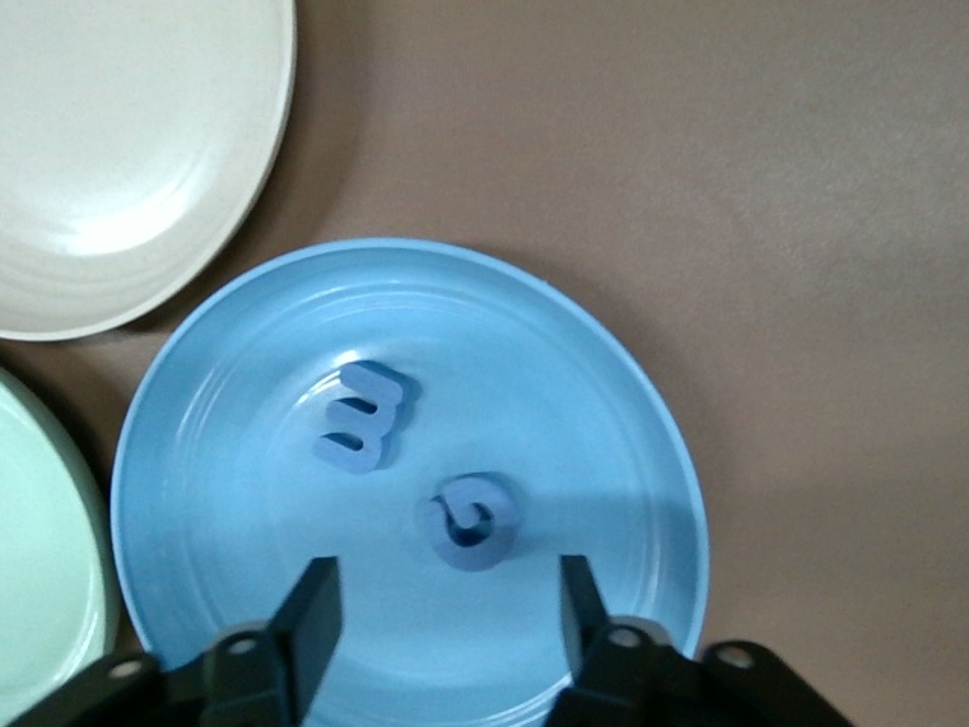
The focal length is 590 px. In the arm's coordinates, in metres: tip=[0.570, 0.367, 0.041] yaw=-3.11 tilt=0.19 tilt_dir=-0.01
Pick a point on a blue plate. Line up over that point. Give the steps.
Blue plate: pixel (530, 397)
Where the gripper would land: (473, 533)
Offset right in the picture: about 0.019 m
Offset up in the picture: about 0.045 m
Picture right, in the arm's axes = (cos(yaw), sin(yaw)) = (cos(-3.11), sin(-3.11)) = (-1.000, -0.032)
Picture up, in the arm's axes = (-sin(yaw), cos(yaw)) = (0.032, -1.000)
Move = offset right * picture right + offset up * picture up = 0.019 * (-1.000, -0.032) + 0.045 * (0.032, -1.000) = (-0.018, -0.046) m
Goal = tip + move = (0.570, 0.367) + (-0.018, -0.046) = (0.552, 0.321) m
Distance to move = sqrt((-0.018)^2 + (-0.046)^2) = 0.049 m
Lined up before moving (within 0.02 m)? 0.049 >= 0.02, so no
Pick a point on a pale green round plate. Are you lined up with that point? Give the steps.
Pale green round plate: pixel (58, 594)
Where the gripper would land: (473, 533)
Offset right in the picture: about -0.171 m
Offset up in the picture: about -0.037 m
Picture right, in the arm's axes = (cos(yaw), sin(yaw)) = (cos(-3.11), sin(-3.11)) = (-1.000, -0.032)
Picture up, in the arm's axes = (-sin(yaw), cos(yaw)) = (0.032, -1.000)
Move = offset right * picture right + offset up * picture up = -0.171 * (-1.000, -0.032) + (-0.037) * (0.032, -1.000) = (0.170, 0.042) m
Goal = tip + move = (0.570, 0.367) + (0.170, 0.042) = (0.740, 0.409) m
Distance to move = sqrt(0.170^2 + 0.042^2) = 0.175 m
Lined up (within 0.02 m)? 0.175 >= 0.02, so no
